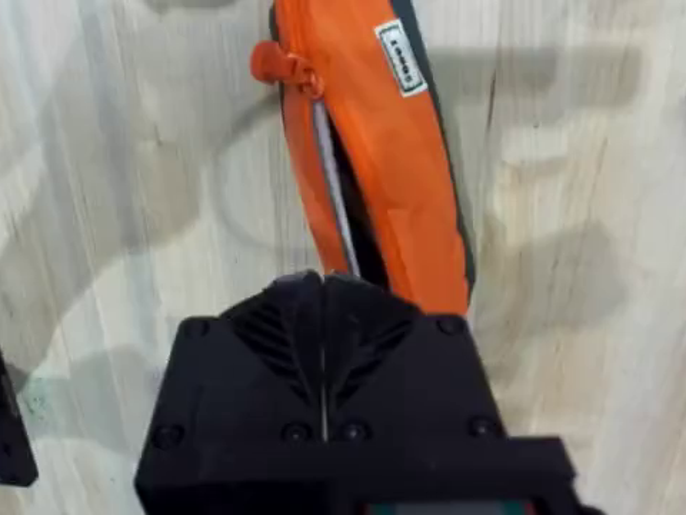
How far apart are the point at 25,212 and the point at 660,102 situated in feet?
1.37

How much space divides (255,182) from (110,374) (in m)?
0.21

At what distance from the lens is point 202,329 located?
0.16 metres

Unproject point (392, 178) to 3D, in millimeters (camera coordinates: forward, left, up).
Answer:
(241, -22, 37)

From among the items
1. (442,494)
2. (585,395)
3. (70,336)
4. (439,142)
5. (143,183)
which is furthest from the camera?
(70,336)

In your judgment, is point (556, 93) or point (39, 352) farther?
point (39, 352)

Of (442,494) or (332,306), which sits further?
(332,306)

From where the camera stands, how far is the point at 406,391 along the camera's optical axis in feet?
0.46

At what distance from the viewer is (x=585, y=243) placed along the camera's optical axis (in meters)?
0.33

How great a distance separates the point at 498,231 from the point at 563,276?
0.05m

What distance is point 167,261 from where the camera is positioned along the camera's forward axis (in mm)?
372

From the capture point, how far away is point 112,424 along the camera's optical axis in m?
0.44

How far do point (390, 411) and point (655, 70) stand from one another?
265 millimetres

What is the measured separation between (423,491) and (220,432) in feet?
0.17

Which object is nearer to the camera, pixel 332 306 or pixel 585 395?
pixel 332 306

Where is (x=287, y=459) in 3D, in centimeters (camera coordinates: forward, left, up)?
(11.5, 1.2, -4.4)

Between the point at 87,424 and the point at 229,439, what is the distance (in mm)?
386

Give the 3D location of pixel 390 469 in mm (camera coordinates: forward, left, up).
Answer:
(111, -10, -45)

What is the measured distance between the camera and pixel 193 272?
0.37 m

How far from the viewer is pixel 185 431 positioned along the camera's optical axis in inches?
5.11

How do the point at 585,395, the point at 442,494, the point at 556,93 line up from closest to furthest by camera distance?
the point at 442,494, the point at 556,93, the point at 585,395

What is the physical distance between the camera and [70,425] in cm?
44.9

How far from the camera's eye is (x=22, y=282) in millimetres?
395
